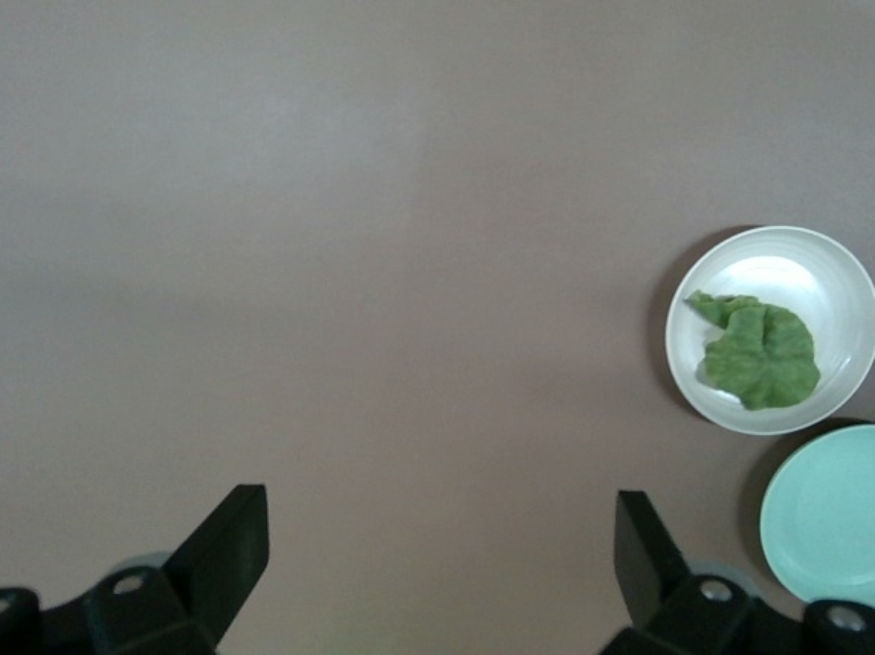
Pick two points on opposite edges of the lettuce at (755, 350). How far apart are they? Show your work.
Actual size ≈ 11.1 cm
Edges: (746, 297), (766, 408)
Size in the image = √((766 - 746)² + (408 - 297)²) = 113 px
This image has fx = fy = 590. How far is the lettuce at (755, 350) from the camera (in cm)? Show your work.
Distance from the camera = focal length × actual size / size in the image = 590 × 11.1 / 113 = 58.0 cm
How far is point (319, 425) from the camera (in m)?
0.597
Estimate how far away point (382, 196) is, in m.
0.559
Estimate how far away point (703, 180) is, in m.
0.550
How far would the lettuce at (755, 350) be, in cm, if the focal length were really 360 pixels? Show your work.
Distance from the camera = focal length × actual size / size in the image = 360 × 11.1 / 113 = 35.4 cm
